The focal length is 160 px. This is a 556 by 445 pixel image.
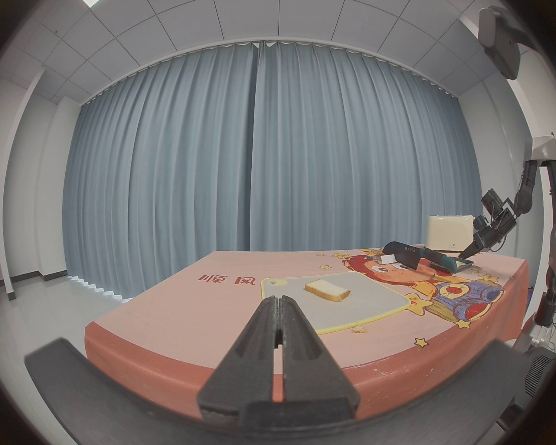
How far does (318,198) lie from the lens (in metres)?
1.190

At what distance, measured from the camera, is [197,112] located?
113.4 centimetres

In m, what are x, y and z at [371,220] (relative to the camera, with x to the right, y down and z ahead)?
(0.777, -0.013, 1.211)

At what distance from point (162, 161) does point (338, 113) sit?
1.627 metres

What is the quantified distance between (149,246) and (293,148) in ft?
4.977

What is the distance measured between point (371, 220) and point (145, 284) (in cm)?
215.1

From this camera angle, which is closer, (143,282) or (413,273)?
(413,273)

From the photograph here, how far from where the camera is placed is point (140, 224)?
1162 mm

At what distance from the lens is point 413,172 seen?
120.6 cm

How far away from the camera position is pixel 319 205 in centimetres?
119.3

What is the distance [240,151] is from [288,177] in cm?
42.4

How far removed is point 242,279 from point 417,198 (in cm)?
171.8

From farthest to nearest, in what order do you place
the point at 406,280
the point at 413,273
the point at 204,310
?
the point at 413,273, the point at 406,280, the point at 204,310

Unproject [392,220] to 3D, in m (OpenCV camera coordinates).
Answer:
(1.015, -0.018, 1.224)

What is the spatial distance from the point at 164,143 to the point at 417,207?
8.064 ft

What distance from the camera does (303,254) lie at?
0.635 metres

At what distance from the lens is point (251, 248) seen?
114.3 centimetres

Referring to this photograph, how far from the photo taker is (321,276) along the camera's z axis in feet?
1.261

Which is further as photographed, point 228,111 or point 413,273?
point 228,111

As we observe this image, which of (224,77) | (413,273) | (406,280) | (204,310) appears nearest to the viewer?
(204,310)

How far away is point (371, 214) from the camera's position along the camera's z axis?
3.957 feet

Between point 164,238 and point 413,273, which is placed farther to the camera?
point 164,238

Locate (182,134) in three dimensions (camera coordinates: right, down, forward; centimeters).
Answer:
(-83.5, -77.3, 113.8)
